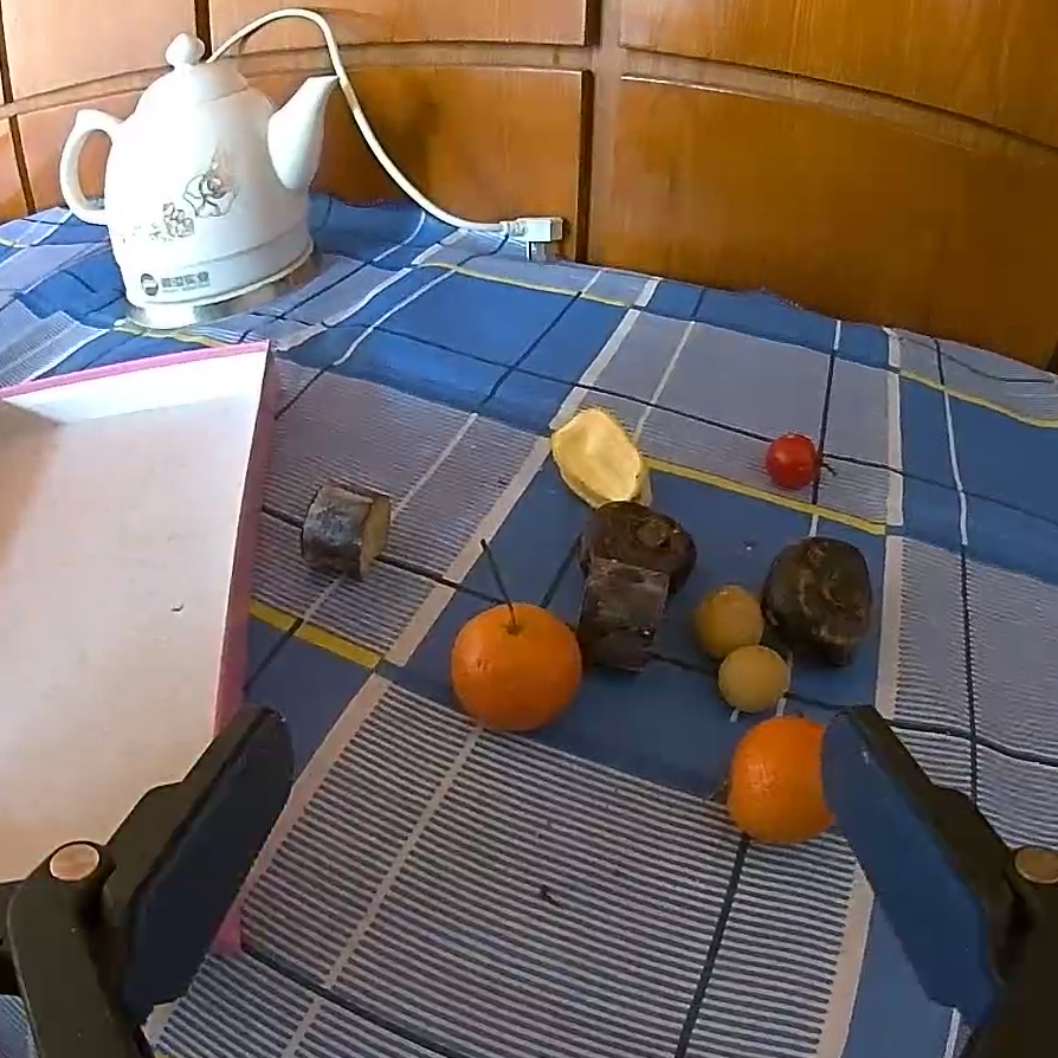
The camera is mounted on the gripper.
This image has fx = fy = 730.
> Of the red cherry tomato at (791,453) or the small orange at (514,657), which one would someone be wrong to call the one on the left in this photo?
The red cherry tomato
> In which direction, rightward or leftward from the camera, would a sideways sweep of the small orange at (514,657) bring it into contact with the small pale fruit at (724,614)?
Rightward
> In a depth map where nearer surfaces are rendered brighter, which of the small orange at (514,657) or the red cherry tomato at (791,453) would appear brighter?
The small orange
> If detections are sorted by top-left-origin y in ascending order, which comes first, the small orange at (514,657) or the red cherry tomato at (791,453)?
The red cherry tomato
